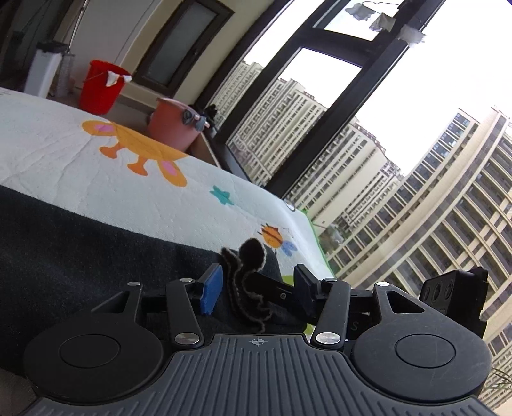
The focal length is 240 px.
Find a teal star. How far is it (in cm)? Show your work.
Location: (223, 197)
Edge pixels: (213, 186), (232, 205)
Apparent span = √((232 − 213)² + (205 − 186)²) = 27 px
Actual span ≈ 4.5 cm
Depth = focal length × actual span / apparent span = 240 × 4.5 / 27 = 40.0 cm
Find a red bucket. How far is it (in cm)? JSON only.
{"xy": [98, 97], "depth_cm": 121.0}
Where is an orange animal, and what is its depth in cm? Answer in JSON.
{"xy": [146, 148], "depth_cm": 33.9}
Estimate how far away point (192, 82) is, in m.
1.860
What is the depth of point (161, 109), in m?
1.373
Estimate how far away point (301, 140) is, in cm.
112.0
